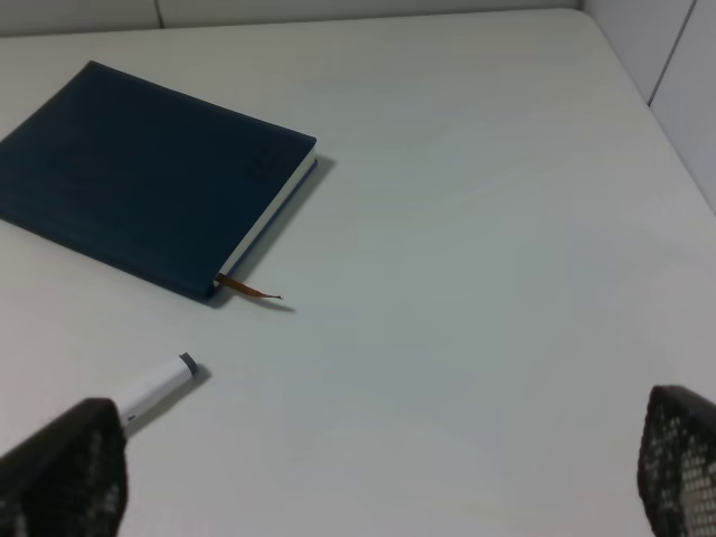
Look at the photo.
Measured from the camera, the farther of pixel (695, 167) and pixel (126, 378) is pixel (695, 167).
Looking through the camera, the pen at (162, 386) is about 40 cm away.
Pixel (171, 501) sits 36 cm from the camera.
